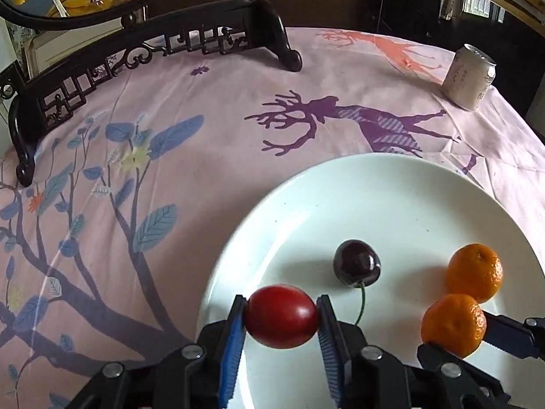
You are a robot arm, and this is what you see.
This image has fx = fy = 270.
I'm curious how wide the red tomato at (x=281, y=318) is. Measure in centimeters. No need to be exact. -> 3 cm
Pick the farther one: the dark cherry at (x=357, y=262) or the red tomato at (x=281, y=318). -> The dark cherry
Could you estimate how far the cloth at (x=84, y=268) is from the camera, in centimeters? No need to be exact. -> 17 cm
